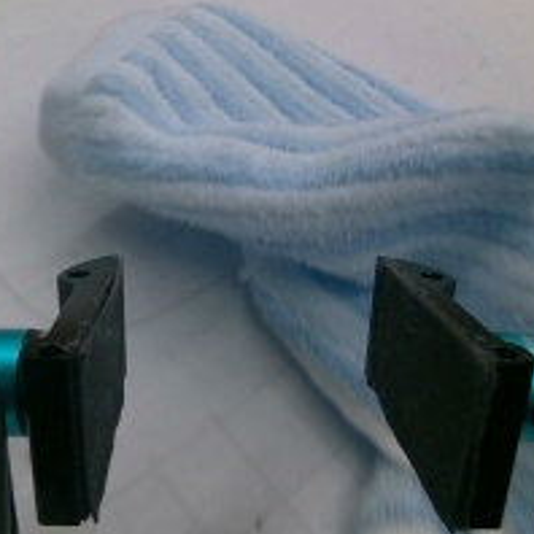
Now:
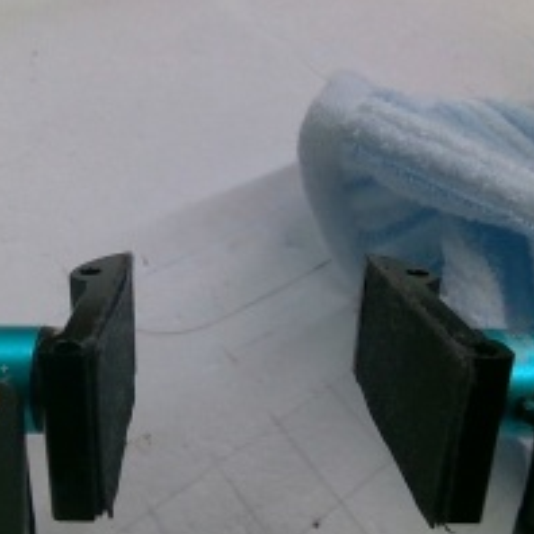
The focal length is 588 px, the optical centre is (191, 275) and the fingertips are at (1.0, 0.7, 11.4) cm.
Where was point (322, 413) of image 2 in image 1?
[263, 409]
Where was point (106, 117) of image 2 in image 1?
[37, 102]
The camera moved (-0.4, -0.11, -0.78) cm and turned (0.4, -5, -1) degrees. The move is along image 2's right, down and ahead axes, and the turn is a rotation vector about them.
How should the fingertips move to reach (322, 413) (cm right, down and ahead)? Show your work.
Same point in image 1: (263, 409)
Lens distortion: small
Without the rotation = (263, 409) rotated by (-0.4, 5, 1) degrees = (313, 417)
Disparity in x = 313 - 322 = -9 px, too small to triangulate
Depth ≈ 15.6 cm
Right of the camera = (x - centre x) · depth / focal length = (322 - 191) · 15.6 / 588 = 3.5 cm
Down from the camera = (y - centre y) · depth / focal length = (413 - 275) · 15.6 / 588 = 3.7 cm
Offset = (right, down, depth) - fingertips = (3.5, 3.7, 15.6) - (1.0, 0.7, 11.4) = (2.5, 3.0, 4.2) cm
Between the fingers? no
